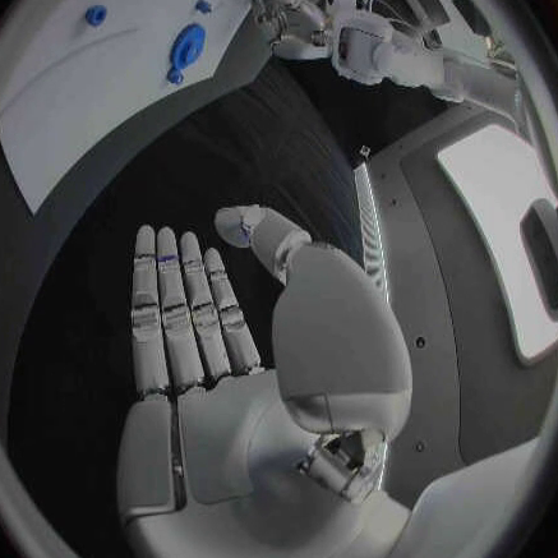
how much deeper in the frame is the surface at (401, 270) than the surface at (180, 187)
Answer in a sentence.
Answer:
Measured from the camera, the surface at (401, 270) sits behind the surface at (180, 187) by 0.878 m.
From the camera's point of view, how much farther is the surface at (234, 155) than the surface at (201, 216)? Answer in a sentence.
Answer:
How much farther the surface at (234, 155) is than the surface at (201, 216) from the camera: 0.181 m.
The surface at (291, 125) further away than the surface at (402, 153)? (Y/N)
Answer:
N
Tell me the distance from the camera to the surface at (203, 180). Answer in a sentence.
Answer:
Looking through the camera, the surface at (203, 180) is about 0.628 m away.
